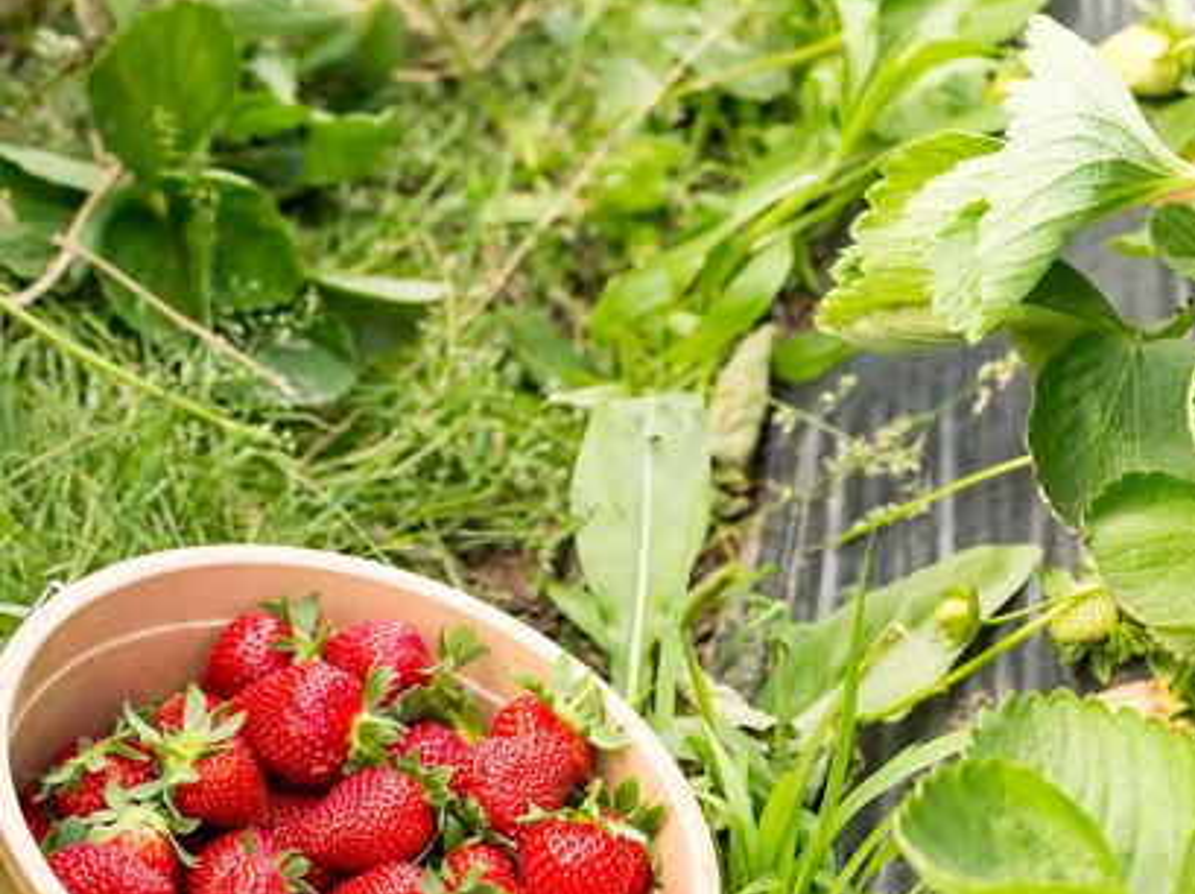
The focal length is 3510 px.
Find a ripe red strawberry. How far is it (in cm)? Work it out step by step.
Location: (311, 723)
Opposite edges: (241, 708), (398, 728)
Size in the image = √((398 - 241)² + (728 - 708)²) = 158 px
Real size ≈ 4.1 cm
Depth = focal length · real size / size in the image = 3510 · 4.1 / 158 = 91.1 cm
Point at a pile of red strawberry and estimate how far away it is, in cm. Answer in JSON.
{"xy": [360, 845], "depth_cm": 89.8}
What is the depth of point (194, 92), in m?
1.162
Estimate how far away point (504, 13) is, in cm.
133.3
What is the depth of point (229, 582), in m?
0.933
